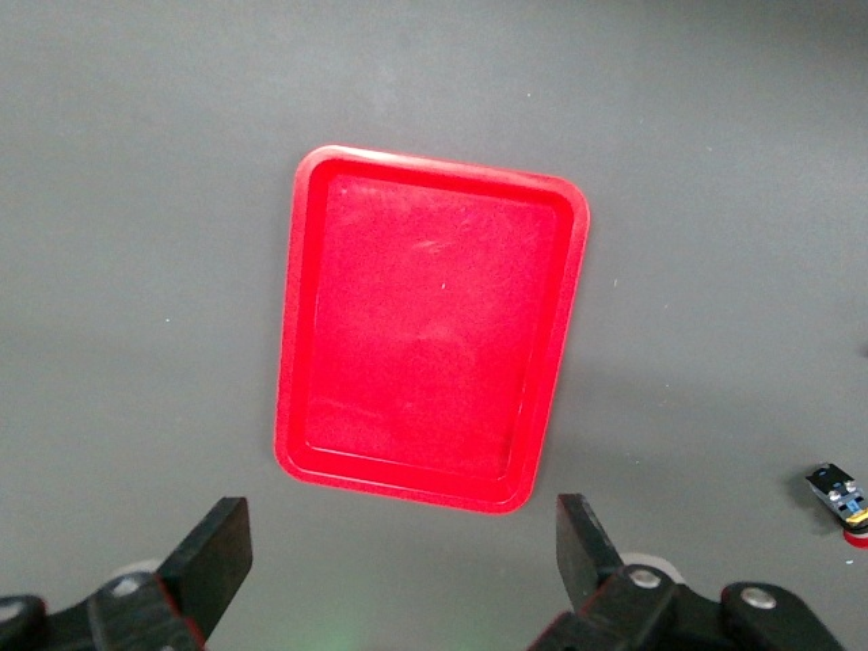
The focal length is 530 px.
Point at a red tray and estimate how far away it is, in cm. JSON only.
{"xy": [431, 277], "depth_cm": 50.8}
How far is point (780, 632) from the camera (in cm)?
8.8
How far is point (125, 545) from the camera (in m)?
0.609
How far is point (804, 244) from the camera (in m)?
0.479
